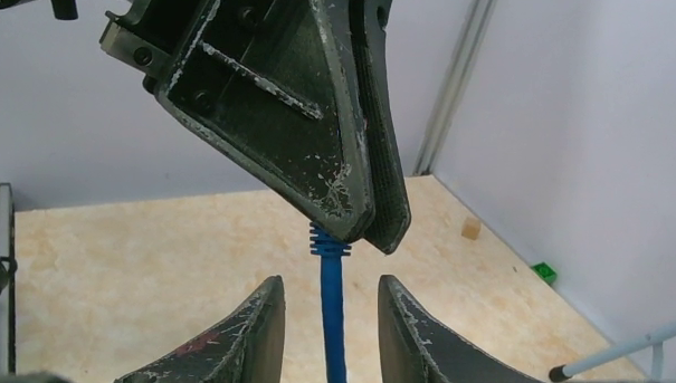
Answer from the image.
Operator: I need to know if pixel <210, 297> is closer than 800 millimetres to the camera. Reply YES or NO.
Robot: YES
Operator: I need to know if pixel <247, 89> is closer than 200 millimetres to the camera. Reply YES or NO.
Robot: YES
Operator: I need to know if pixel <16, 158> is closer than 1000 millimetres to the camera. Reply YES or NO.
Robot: YES
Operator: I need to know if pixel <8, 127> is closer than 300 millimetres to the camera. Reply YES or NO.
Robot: NO
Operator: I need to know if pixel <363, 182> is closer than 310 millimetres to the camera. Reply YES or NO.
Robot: YES
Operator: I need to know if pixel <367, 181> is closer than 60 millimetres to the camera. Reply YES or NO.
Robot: NO
